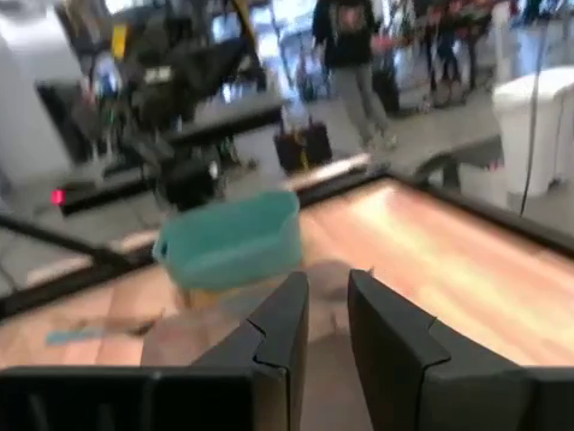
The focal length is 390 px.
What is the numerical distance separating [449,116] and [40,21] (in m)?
4.265

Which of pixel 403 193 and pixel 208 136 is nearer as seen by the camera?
pixel 403 193

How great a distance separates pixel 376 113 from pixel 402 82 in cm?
100.4

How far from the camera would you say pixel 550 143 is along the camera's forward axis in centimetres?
203.0

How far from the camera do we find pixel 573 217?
194.7 cm

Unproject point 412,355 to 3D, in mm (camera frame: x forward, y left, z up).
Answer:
(64, -21, -23)

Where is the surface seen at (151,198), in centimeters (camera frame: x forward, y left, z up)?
(111.9, 38.5, 4.9)

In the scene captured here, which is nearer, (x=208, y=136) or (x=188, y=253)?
(x=188, y=253)

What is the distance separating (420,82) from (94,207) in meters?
4.023

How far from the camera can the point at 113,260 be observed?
2.168 ft

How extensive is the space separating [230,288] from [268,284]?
0.054m

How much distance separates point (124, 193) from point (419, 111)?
3.878m

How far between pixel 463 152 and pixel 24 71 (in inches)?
173.21

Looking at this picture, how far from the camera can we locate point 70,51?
416.8 centimetres

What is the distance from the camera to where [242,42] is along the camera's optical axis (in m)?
0.453

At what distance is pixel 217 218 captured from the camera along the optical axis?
62.3 centimetres

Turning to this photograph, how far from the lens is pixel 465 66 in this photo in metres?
4.130

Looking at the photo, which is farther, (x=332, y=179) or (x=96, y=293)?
(x=332, y=179)

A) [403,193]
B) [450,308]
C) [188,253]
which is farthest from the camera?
[403,193]

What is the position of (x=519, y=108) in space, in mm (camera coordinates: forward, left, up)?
(1999, -1204, 552)

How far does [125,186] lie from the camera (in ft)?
3.572

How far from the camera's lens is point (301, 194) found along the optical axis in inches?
30.41

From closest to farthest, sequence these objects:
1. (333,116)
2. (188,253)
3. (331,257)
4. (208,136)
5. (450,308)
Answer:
(450,308), (331,257), (188,253), (208,136), (333,116)
